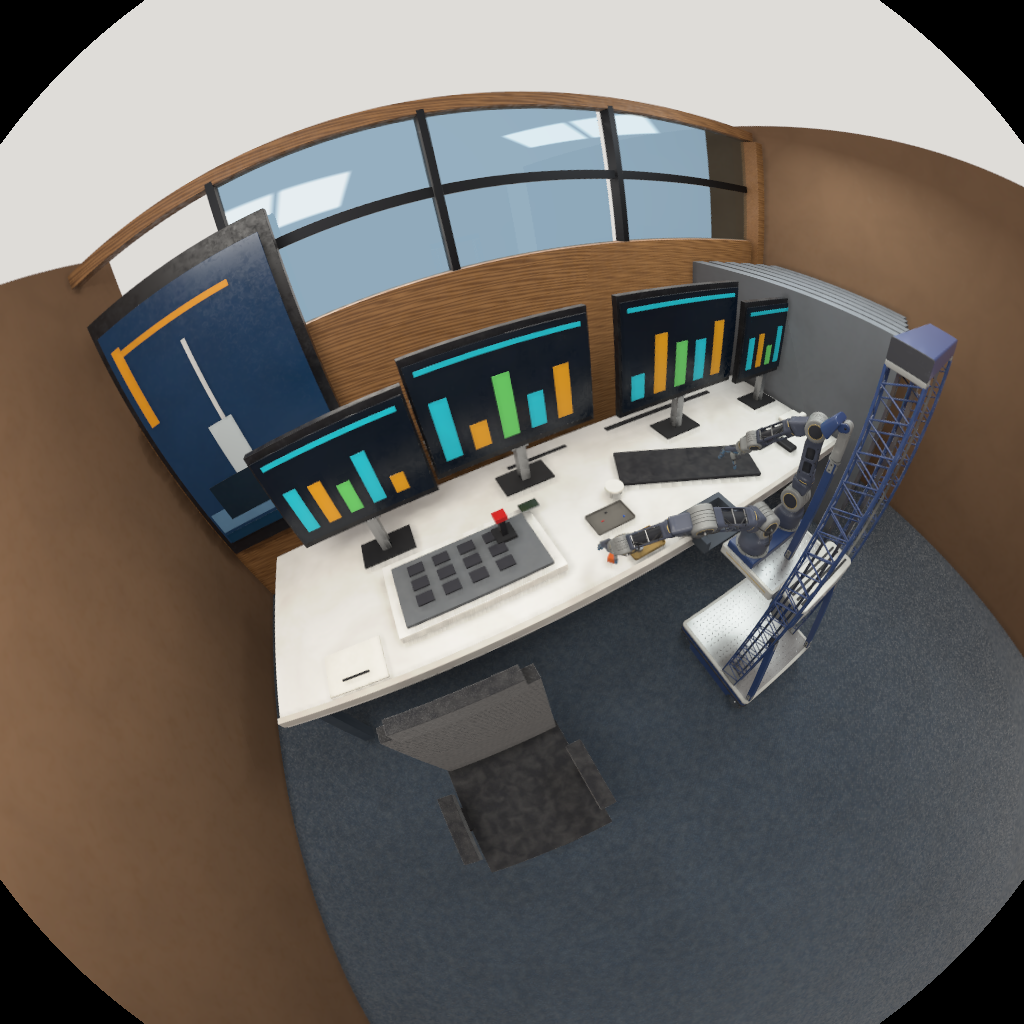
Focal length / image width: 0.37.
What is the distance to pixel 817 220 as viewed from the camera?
5.832 ft

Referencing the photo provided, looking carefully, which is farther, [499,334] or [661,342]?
[661,342]

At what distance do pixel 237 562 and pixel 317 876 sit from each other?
2330 millimetres

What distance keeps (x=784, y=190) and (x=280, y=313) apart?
4081 millimetres

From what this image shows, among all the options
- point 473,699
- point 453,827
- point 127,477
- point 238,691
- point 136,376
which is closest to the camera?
point 473,699

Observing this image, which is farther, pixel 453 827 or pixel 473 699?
pixel 453 827

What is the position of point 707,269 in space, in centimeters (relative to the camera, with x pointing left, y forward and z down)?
(-158.9, 236.2, -197.1)

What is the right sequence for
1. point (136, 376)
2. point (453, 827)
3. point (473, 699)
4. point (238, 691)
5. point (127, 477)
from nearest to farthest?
point (473, 699) < point (453, 827) < point (136, 376) < point (127, 477) < point (238, 691)

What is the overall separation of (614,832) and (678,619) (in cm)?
132.8

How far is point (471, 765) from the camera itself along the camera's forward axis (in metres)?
1.303

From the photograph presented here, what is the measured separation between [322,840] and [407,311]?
3.213 meters

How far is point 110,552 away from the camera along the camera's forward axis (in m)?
1.120

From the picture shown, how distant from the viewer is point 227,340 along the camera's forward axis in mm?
1494

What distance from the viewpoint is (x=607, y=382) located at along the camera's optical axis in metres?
2.936

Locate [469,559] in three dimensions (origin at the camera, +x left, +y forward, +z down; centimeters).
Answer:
(19.3, 171.2, 21.6)

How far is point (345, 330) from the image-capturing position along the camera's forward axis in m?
1.918

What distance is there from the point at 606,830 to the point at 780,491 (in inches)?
112.54

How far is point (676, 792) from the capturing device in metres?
1.448

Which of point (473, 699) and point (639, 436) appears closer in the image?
point (473, 699)

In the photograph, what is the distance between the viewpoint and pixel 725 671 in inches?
66.01

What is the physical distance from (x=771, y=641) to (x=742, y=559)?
0.384 m

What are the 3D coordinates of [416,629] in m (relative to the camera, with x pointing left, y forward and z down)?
(0.405, 1.525, 0.499)

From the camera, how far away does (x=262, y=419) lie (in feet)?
6.099
